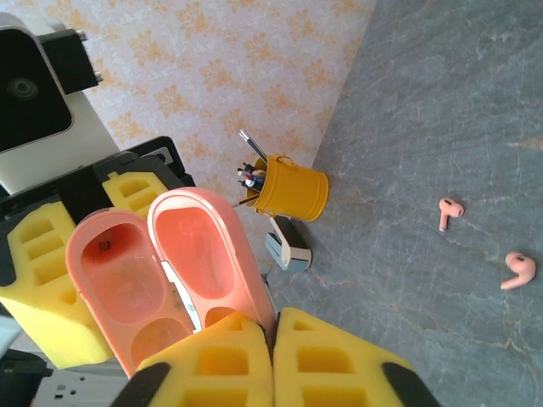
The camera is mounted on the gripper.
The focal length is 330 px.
Quick one: depth of the open pink case at pixel (199, 246), in m?
0.080
Quick one: depth of the table at pixel (424, 102), in m?
0.404
Quick one: depth of the point at (254, 153), in m?
0.691
Quick one: depth of the point at (401, 357), in m?
0.344
Quick one: depth of the point at (235, 154), in m?
0.681
Quick one: depth of the point at (463, 348), in m?
0.287
Which is farther out, the point at (321, 166) or the point at (447, 52)?
point at (321, 166)
Where along the depth axis is the point at (427, 309), counting from the camera, in m?
0.331
